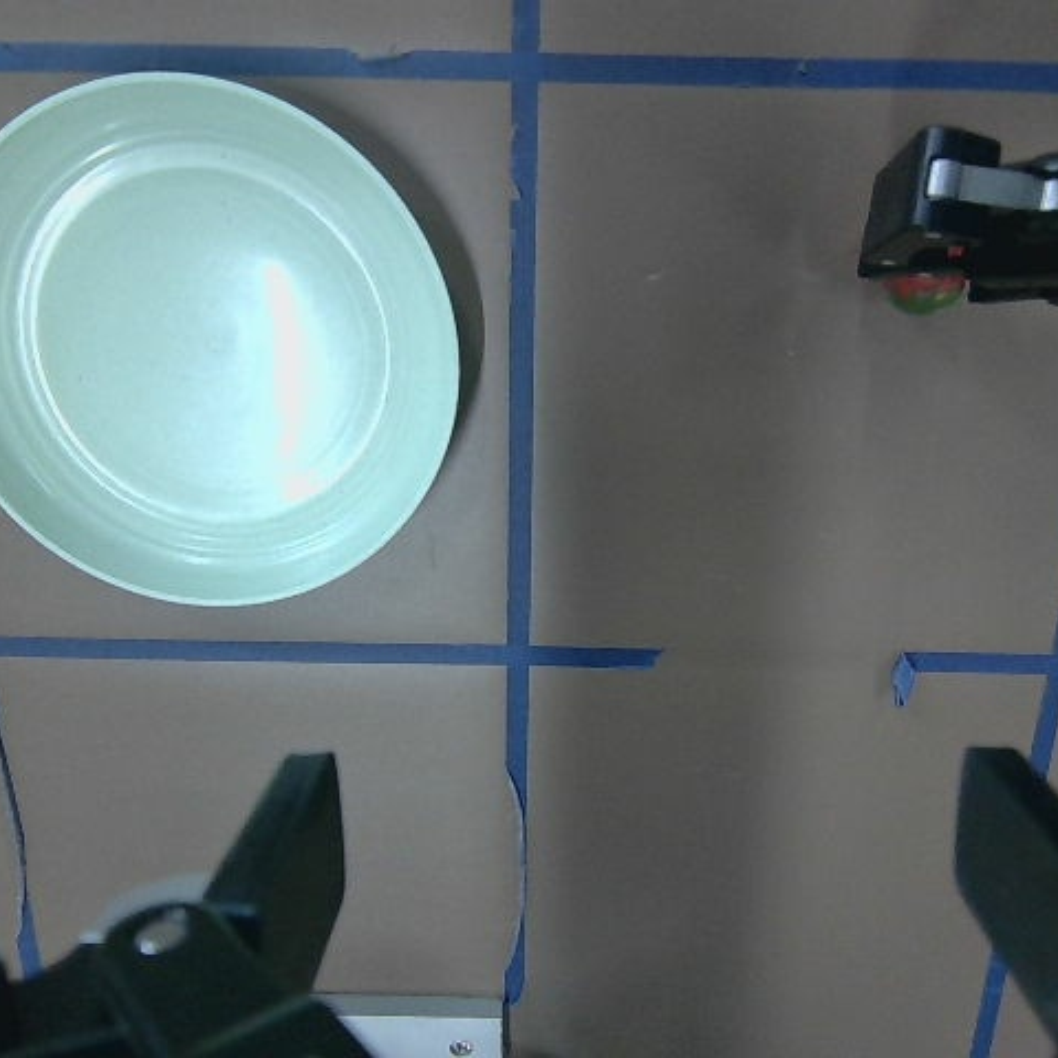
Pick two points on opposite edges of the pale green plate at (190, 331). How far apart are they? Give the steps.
Physical size ≈ 19.8 cm
Edges: (191, 76), (191, 602)
Apparent size = 602 − 76 = 526 px
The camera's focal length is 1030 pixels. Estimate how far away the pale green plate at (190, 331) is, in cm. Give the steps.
Depth = focal length × physical size ÷ apparent size = 1030 × 19.8 ÷ 526 = 38.8 cm
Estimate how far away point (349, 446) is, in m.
0.41
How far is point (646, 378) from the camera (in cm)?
41.2
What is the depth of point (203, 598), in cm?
41.9
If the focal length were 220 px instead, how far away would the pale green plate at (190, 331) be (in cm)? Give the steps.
Depth = focal length × physical size ÷ apparent size = 220 × 19.8 ÷ 526 = 8.3 cm
